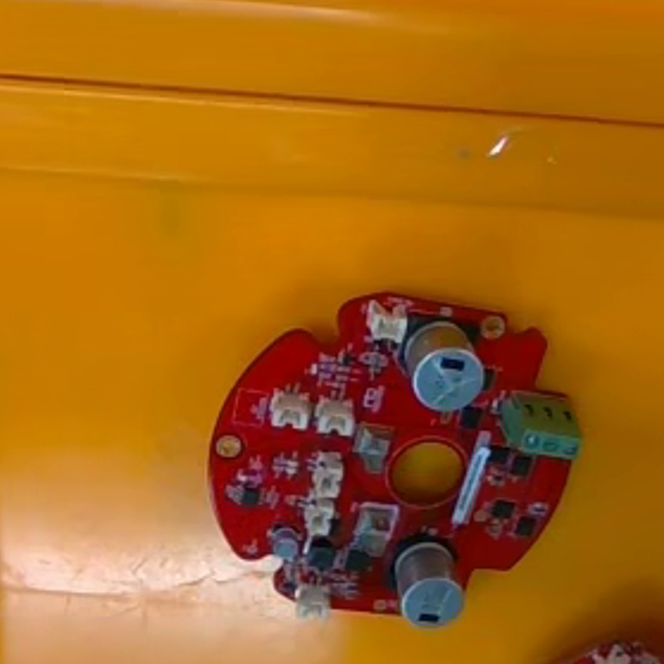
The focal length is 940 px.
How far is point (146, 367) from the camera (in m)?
0.237
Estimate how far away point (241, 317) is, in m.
0.232
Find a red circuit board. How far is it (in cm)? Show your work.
Pixel: (260, 484)
Edge pixels: (210, 489), (501, 429)
Apparent size = sqrt((501 - 210)**2 + (489 - 429)**2) = 297 px
Physical size ~ 7.4 cm
Distance from the camera = focal length * physical size / apparent size = 940 * 7.4 / 297 = 23.4 cm
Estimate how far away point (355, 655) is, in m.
0.267
